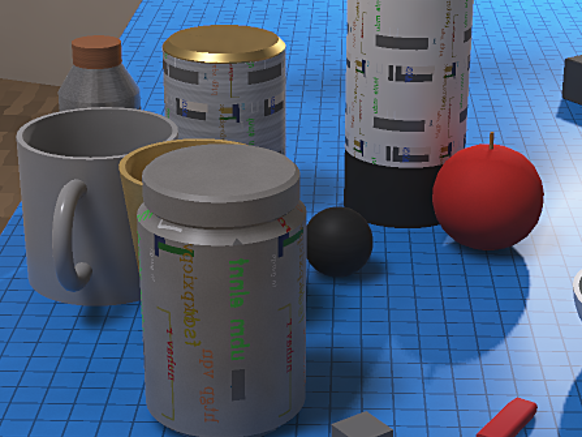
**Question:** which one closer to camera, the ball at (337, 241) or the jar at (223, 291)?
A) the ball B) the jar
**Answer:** B

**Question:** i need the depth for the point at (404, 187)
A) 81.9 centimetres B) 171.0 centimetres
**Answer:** A

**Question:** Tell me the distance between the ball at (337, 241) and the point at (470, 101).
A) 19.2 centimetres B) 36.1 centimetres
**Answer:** B

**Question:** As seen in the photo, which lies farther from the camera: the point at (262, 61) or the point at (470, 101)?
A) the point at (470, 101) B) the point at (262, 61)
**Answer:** A

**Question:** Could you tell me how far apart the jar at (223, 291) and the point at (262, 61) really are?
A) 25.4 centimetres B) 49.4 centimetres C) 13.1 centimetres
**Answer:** A

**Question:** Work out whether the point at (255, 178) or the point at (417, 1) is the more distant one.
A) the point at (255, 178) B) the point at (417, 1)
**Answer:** B

